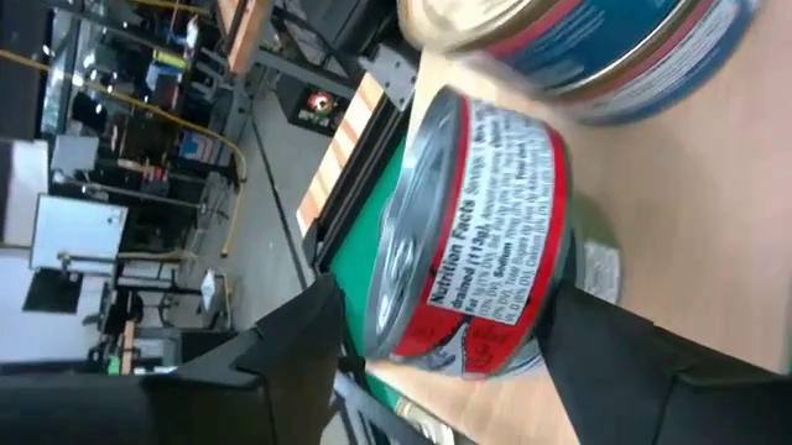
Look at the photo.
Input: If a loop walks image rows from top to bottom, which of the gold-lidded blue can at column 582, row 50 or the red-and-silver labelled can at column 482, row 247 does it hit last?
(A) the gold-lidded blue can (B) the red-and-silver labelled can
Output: B
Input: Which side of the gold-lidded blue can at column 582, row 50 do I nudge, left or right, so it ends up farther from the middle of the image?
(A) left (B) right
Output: A
